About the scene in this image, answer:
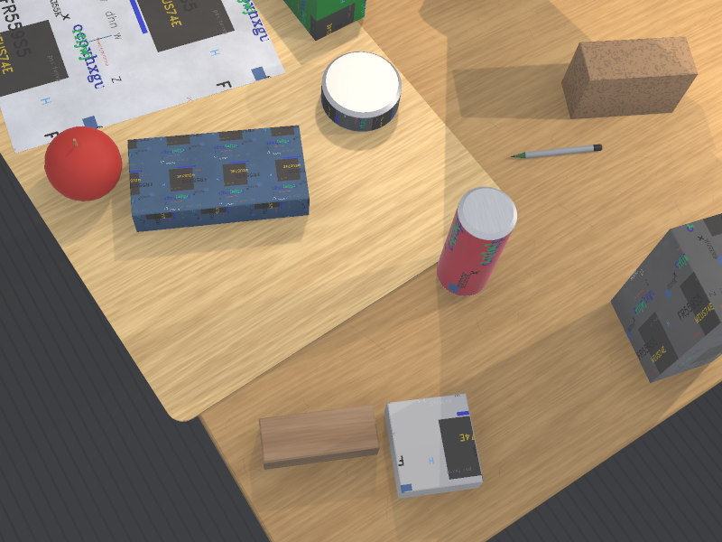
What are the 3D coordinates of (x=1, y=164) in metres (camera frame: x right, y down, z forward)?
(-0.716, -0.211, 1.843)

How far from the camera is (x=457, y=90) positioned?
1.027 m

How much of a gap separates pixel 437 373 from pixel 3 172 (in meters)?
1.265

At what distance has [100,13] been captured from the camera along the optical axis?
1.032 m

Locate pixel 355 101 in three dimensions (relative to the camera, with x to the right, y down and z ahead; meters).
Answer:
(-0.006, -0.177, 0.966)

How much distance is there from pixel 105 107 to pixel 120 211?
0.127 metres

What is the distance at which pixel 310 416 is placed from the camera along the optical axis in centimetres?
83.2

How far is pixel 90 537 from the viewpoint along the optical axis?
156.3 cm

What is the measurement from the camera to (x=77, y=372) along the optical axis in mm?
1679

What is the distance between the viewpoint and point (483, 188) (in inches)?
32.23

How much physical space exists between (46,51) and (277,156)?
0.971 ft

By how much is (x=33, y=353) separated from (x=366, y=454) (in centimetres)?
103.6

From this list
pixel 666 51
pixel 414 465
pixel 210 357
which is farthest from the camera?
pixel 666 51

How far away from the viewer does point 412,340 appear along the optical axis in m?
0.901

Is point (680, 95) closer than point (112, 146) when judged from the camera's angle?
No

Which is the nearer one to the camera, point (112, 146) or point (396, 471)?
point (396, 471)

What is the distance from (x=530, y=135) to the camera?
100.9 centimetres
